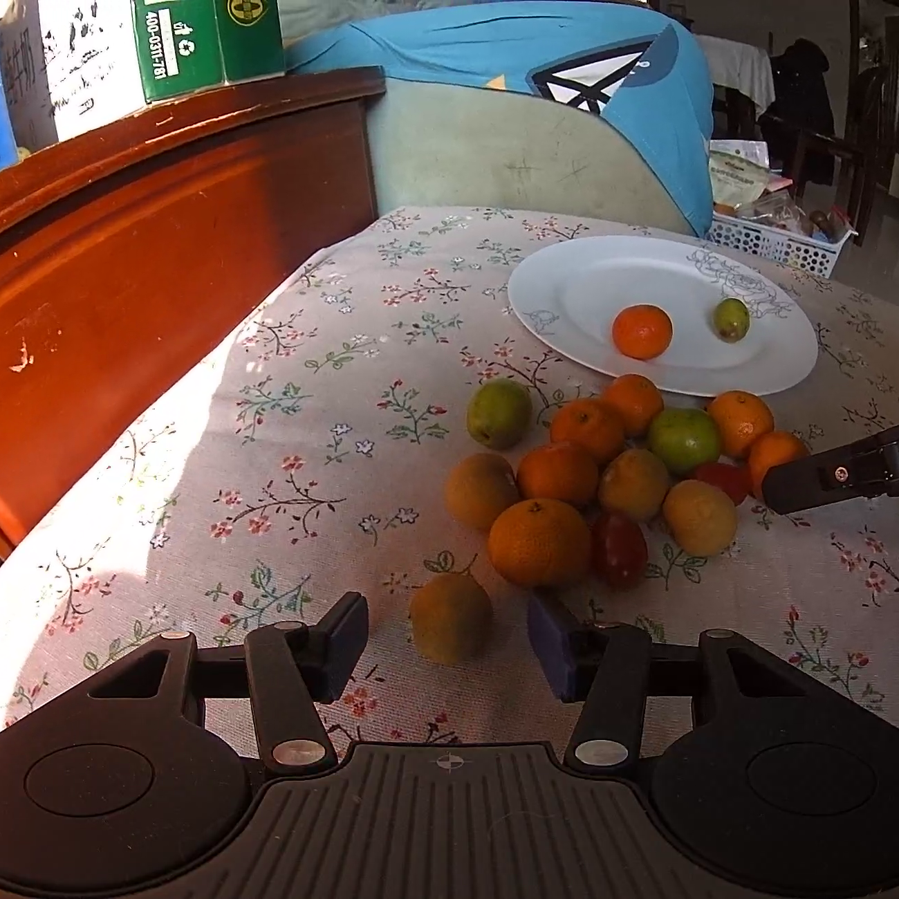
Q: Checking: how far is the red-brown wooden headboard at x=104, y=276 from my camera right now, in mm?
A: Roughly 226 mm
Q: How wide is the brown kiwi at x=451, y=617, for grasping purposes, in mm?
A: Roughly 26 mm
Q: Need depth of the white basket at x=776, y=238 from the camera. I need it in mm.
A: Roughly 980 mm
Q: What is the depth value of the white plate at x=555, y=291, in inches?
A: Roughly 12.3 in
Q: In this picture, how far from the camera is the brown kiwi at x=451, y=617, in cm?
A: Roughly 14.7 cm
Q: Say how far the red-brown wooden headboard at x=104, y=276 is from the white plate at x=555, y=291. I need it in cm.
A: Roughly 27.6 cm
